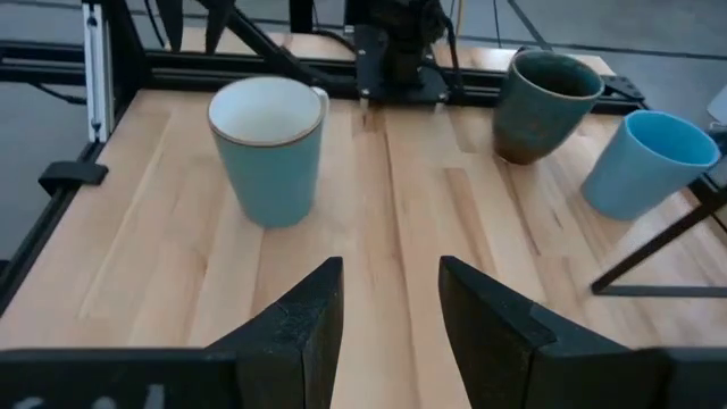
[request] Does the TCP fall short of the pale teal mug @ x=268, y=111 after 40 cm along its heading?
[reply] No
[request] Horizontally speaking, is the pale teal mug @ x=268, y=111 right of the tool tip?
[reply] No
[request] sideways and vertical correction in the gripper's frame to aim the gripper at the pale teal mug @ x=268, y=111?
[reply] 8.7 cm to the left, 2.2 cm up
